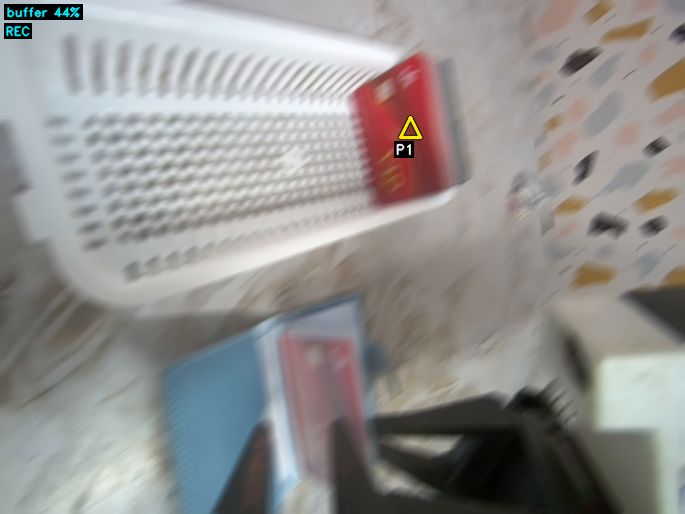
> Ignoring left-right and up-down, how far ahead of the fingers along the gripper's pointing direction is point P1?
17.0cm
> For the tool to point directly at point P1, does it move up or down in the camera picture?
up
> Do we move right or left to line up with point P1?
right
